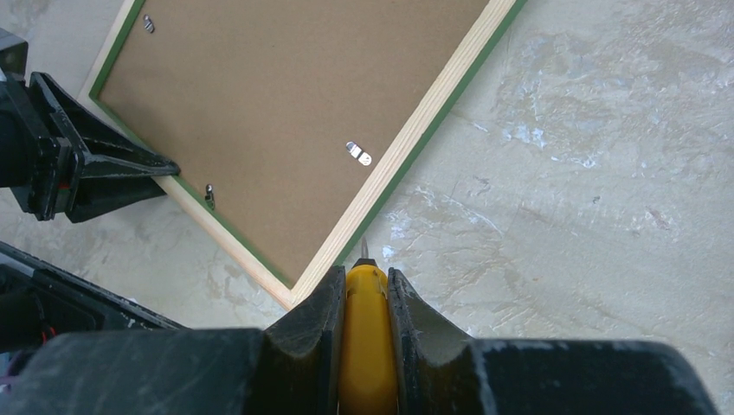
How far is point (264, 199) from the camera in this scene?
314 mm

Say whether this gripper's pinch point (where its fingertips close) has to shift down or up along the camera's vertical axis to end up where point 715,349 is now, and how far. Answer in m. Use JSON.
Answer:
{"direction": "down", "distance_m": 0.053}

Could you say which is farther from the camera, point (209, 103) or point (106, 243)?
point (106, 243)

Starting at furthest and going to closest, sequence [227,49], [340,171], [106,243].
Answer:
[106,243] > [227,49] > [340,171]

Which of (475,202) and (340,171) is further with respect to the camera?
(340,171)

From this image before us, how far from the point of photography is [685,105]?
0.731 feet

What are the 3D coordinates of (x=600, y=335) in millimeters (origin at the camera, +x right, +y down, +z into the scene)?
(143, 77, 235)

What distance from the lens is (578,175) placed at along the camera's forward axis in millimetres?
242

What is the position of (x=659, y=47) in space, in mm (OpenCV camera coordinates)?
(176, -102, 228)

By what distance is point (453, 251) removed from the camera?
0.879 ft

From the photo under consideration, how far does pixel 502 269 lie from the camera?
0.841 ft

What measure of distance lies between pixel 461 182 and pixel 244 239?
7.31 inches

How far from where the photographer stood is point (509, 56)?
0.847 ft

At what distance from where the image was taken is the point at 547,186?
24.8cm

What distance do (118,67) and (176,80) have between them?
0.277 ft

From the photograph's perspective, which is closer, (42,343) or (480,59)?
(480,59)

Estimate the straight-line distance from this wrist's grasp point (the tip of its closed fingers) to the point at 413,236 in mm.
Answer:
134

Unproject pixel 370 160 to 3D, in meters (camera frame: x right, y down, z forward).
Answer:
(-0.002, -0.039, 0.282)

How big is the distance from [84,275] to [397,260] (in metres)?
0.356

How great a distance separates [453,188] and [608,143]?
4.00 inches

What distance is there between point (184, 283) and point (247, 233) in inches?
3.66

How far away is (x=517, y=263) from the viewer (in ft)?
0.831

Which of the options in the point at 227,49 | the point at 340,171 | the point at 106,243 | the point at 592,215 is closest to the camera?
the point at 592,215

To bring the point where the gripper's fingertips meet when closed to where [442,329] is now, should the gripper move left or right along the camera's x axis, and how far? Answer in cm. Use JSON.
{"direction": "right", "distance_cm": 1.7}

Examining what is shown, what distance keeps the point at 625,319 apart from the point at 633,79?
15.0 centimetres

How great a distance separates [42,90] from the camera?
0.287 meters

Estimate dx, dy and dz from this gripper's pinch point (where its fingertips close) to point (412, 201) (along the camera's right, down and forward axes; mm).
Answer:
(30, -35, 131)
